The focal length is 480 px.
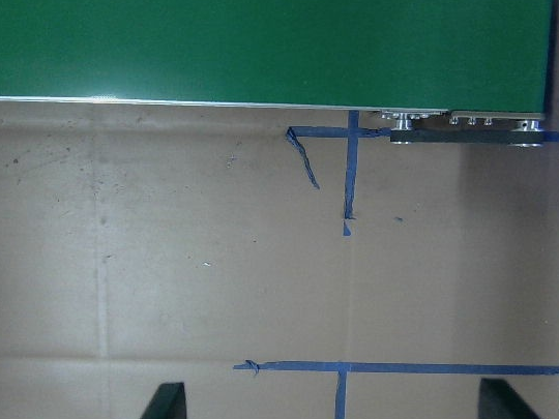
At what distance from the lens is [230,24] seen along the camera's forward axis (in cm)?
39.2

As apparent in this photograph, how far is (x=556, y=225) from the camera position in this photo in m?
0.472

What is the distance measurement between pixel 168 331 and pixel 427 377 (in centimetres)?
27.1

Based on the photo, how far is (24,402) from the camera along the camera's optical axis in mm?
507

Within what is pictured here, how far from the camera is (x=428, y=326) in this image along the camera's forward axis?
487 millimetres

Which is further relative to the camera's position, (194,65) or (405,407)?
(405,407)

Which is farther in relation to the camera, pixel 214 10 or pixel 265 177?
pixel 265 177

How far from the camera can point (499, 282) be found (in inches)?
18.89

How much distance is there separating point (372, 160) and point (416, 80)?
100mm

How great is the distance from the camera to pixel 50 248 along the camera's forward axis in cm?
48.8

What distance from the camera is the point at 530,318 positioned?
0.483 m

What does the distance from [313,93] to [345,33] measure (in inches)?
2.13

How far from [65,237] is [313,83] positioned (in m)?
0.289

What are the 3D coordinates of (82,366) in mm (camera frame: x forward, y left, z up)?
(501, 204, -163)

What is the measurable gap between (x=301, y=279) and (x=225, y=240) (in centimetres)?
8.7

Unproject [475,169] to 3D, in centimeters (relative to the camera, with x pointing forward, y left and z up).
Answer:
(46.8, -19.3, 4.0)

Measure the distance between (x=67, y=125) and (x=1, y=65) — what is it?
0.085m

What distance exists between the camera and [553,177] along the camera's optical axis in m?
0.467

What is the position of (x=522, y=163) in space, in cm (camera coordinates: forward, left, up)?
(46.6, -23.8, 4.5)

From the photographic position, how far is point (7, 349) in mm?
501
